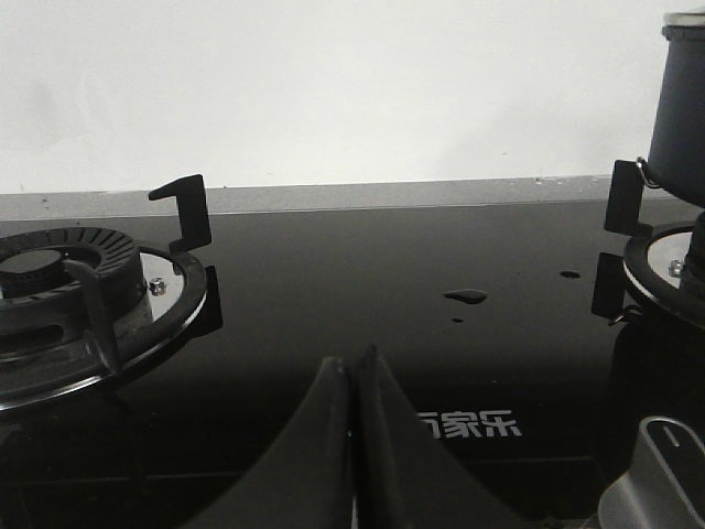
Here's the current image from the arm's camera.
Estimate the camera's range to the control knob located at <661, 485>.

19.0 centimetres

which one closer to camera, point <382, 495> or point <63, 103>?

point <382, 495>

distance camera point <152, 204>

51.2 centimetres

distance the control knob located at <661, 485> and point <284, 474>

17.9 centimetres

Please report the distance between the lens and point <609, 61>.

53.0 centimetres

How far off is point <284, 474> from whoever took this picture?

6.7 centimetres

